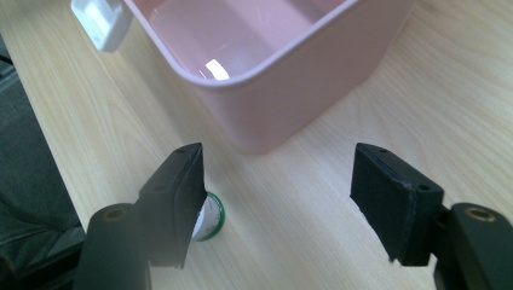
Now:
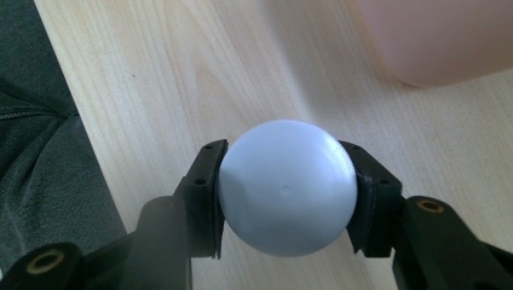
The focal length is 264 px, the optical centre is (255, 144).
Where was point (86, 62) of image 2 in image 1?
[81, 180]
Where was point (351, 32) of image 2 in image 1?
[223, 133]
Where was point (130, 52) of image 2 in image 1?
[106, 169]
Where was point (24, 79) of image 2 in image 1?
[35, 206]
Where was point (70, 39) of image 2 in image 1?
[72, 169]
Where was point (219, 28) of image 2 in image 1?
[155, 146]
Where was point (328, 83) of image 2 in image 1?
[217, 162]
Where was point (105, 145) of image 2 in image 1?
hidden
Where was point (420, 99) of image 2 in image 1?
[266, 159]
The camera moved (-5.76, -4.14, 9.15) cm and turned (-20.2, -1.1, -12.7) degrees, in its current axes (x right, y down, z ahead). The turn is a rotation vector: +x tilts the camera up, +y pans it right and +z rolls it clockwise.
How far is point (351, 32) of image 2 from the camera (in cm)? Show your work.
In image 1: (223, 133)
Lens distortion: small
Corrected for the turn = (223, 133) rotated by (20.2, 1.1, 12.7) degrees = (240, 28)
Disparity in x = 240 - 351 = -111 px
Pixels from centre = 240 - 255 = -15 px
Depth = (focal length × move right - pixels from centre × move ahead) / disparity = (264 × (-5.76) - (-15) × 9.15) / (-111) = (-1520.64 - (-137.25)) / (-111) = -1383.39 / (-111) = 12.5 cm
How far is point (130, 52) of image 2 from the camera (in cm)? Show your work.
In image 1: (106, 169)
Lens distortion: small
Corrected for the turn = (106, 169) rotated by (20.2, 1.1, 12.7) degrees = (114, 40)
Disparity in x = 114 - 130 = -16 px
Pixels from centre = 114 - 255 = -141 px
Depth = (focal length × move right - pixels from centre × move ahead) / disparity = (264 × (-5.76) - (-141) × 9.15) / (-16) = (-1520.64 - (-1290.15)) / (-16) = -230.49 / (-16) = 14.4 cm
